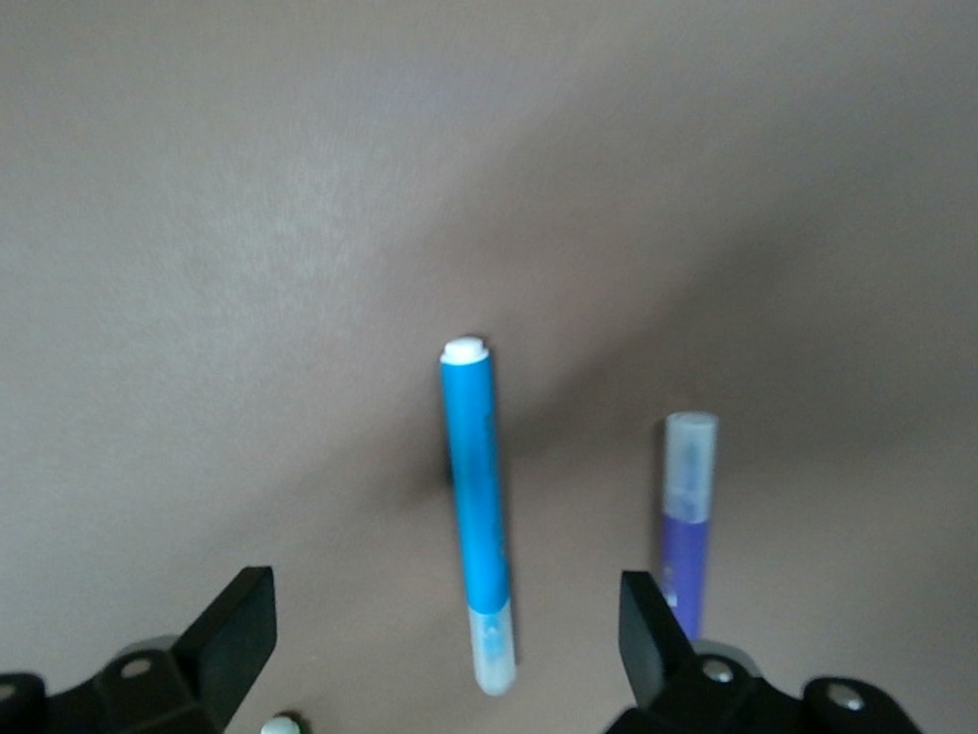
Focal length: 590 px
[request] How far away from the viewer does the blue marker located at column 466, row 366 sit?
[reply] 18.7 cm
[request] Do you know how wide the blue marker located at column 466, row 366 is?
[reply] 1.5 cm
